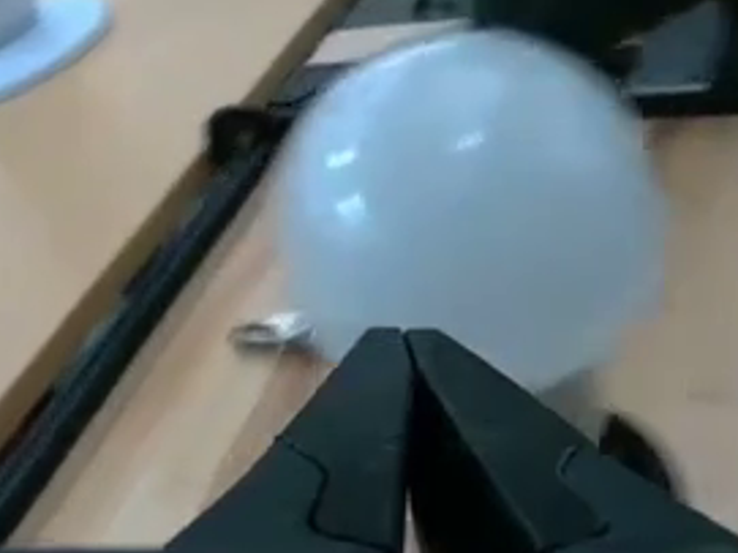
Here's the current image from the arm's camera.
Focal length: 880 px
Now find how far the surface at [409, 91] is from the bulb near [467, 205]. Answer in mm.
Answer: roughly 19 millimeters
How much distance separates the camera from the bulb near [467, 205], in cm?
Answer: Roughly 12.2 centimeters from the viewpoint.
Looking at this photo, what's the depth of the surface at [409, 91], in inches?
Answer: 5.0 inches or so.
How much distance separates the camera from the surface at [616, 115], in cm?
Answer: It's about 13.3 centimeters away.
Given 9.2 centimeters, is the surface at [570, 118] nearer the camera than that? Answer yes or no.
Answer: no
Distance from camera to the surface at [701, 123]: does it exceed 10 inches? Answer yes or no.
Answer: yes
